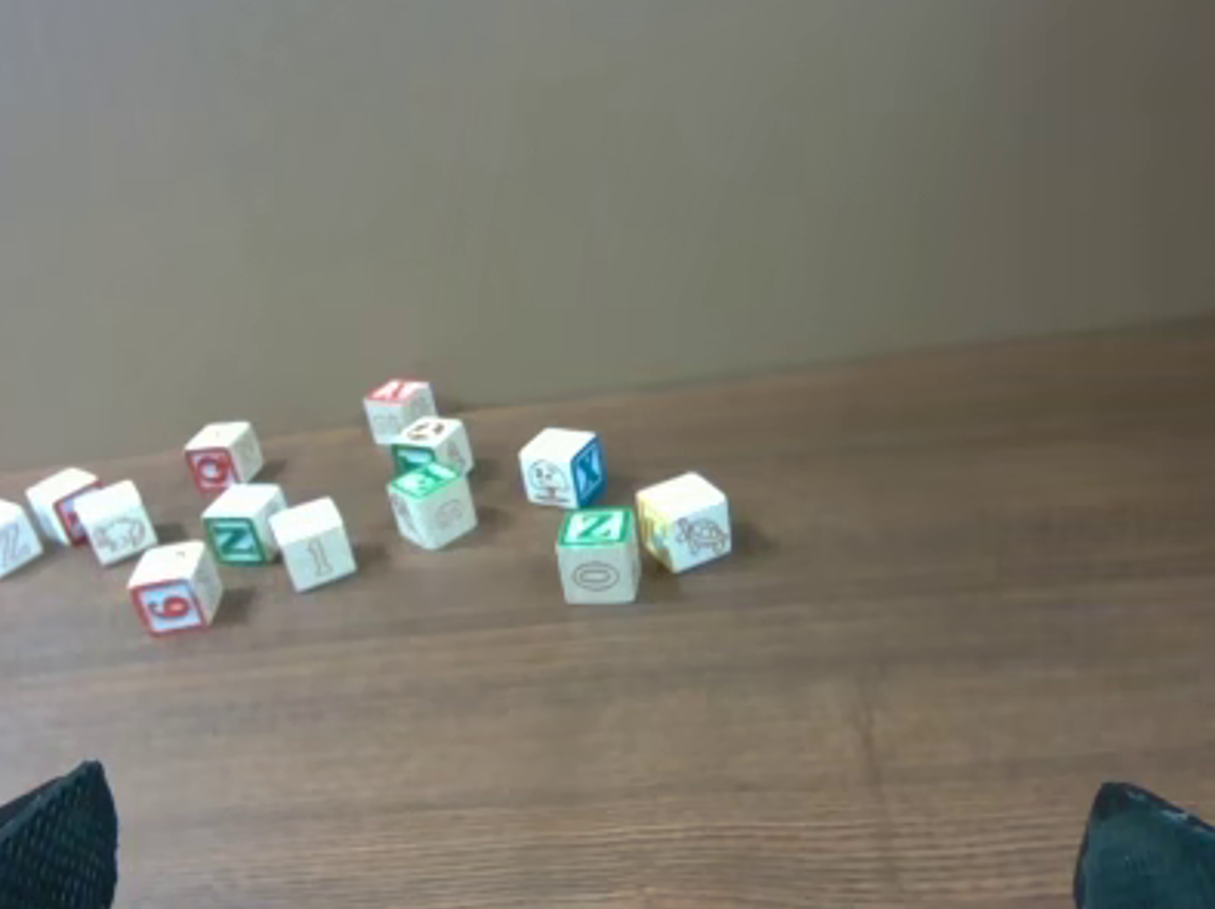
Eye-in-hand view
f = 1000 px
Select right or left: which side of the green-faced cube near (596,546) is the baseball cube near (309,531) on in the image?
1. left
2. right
1

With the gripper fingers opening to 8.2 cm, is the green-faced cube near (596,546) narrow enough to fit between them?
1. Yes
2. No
1

